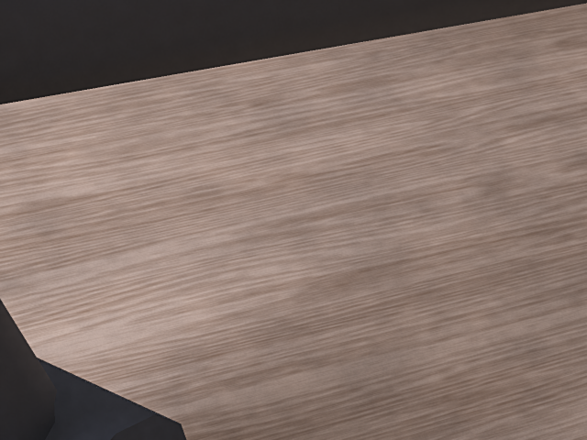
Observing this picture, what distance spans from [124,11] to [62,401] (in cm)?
16.3

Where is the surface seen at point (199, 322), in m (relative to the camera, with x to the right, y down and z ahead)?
(-0.048, 0.052, 0.639)

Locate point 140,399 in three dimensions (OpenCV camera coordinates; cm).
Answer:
(-7.3, 8.6, 59.5)

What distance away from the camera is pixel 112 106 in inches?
31.57

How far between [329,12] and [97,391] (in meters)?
0.161

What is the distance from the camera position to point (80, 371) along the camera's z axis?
0.610 metres

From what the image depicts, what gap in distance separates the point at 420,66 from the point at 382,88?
0.129 ft

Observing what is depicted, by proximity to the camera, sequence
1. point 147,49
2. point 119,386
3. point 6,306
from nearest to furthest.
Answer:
1. point 147,49
2. point 119,386
3. point 6,306

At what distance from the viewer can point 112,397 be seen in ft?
1.346

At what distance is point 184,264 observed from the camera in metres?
0.676

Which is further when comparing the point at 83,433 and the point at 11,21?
the point at 83,433

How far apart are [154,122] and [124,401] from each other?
0.399 metres

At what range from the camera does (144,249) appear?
2.249 ft

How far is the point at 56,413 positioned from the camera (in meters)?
0.393

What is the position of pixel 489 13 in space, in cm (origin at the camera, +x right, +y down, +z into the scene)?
(5.8, -6.1, 36.8)

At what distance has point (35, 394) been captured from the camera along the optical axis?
37.5 cm

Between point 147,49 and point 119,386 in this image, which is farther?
point 119,386

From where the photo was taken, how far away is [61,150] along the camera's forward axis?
2.500ft

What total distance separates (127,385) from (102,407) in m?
0.203

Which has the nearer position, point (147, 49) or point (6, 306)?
point (147, 49)

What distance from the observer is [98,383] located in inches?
23.76

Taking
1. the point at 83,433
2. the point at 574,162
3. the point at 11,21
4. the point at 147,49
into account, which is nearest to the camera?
the point at 11,21

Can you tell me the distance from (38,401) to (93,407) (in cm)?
2.6
